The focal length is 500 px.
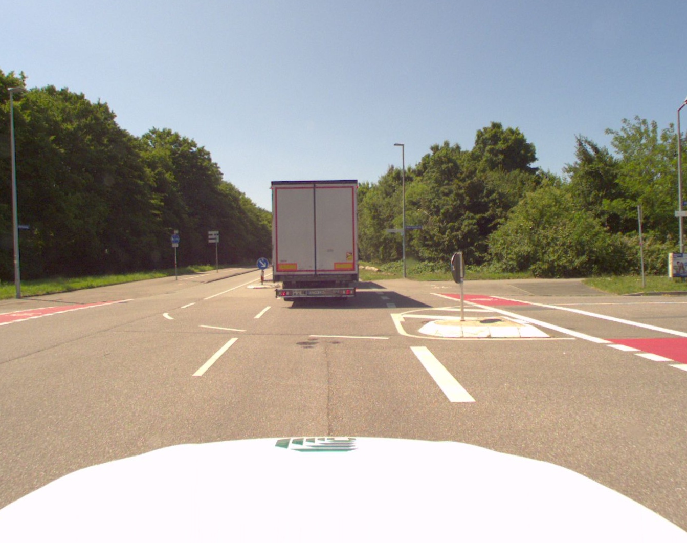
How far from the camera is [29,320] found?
510 inches

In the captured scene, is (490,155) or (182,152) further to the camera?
(182,152)

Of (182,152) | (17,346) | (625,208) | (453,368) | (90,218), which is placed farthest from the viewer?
(182,152)

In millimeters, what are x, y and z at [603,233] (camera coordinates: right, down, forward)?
(12887, -1932, 25776)

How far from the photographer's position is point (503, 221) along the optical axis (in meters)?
30.7

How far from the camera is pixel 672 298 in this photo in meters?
15.9

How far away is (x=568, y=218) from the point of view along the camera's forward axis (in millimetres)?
28199

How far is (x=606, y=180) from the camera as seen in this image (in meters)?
30.0

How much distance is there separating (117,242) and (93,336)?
37.6 meters

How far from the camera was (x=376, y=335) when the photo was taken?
369 inches

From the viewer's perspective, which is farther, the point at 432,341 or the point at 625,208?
the point at 625,208

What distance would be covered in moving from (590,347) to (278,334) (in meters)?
5.30

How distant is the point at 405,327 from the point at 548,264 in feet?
57.9

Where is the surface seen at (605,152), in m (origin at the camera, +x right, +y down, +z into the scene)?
(15.58, -7.05, 30.61)

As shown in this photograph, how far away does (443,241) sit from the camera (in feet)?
109

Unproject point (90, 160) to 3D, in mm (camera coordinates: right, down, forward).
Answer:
(-21509, -9263, 40244)

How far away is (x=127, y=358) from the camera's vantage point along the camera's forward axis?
7414 mm

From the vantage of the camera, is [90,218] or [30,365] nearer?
[30,365]

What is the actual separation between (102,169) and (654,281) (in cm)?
3878

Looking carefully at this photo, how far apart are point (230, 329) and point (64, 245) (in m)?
34.6

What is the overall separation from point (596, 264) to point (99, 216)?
3453cm

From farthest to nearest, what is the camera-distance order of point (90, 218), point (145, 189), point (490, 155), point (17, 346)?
point (145, 189) → point (490, 155) → point (90, 218) → point (17, 346)

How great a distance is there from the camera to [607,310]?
12.4 m
